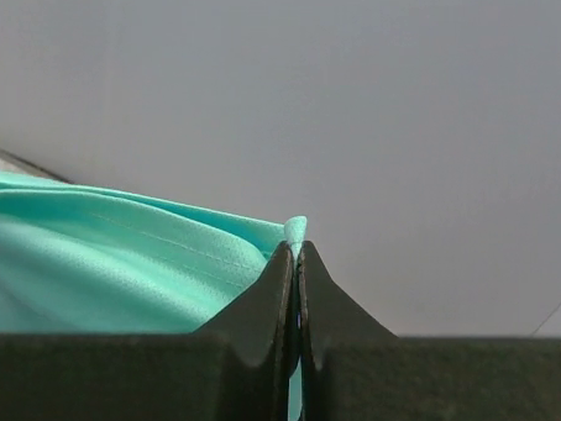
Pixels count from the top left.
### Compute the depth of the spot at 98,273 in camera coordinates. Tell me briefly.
The distance between the lens and the spot at 98,273 is 16.7 centimetres.

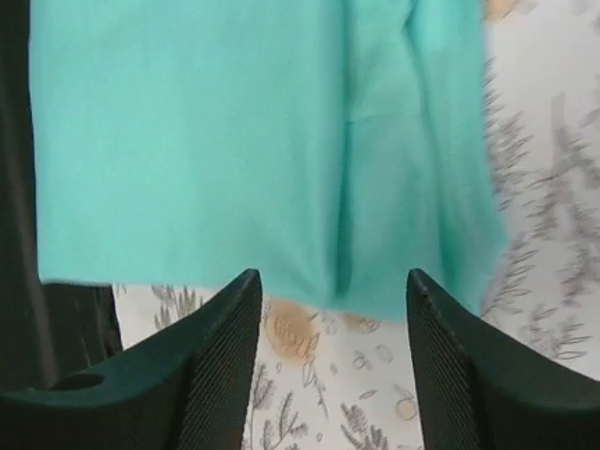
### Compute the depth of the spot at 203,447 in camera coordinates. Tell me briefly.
The distance between the lens and the spot at 203,447 is 9.0 centimetres.

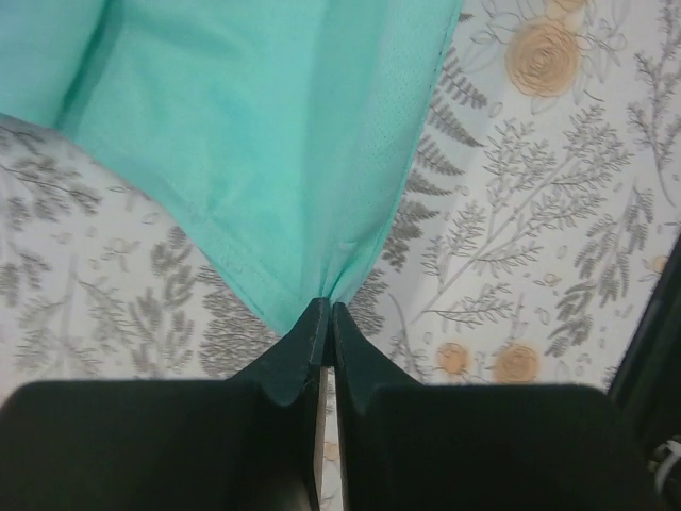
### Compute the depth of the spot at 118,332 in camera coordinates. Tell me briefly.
The distance between the lens and the spot at 118,332 is 23.8 centimetres.

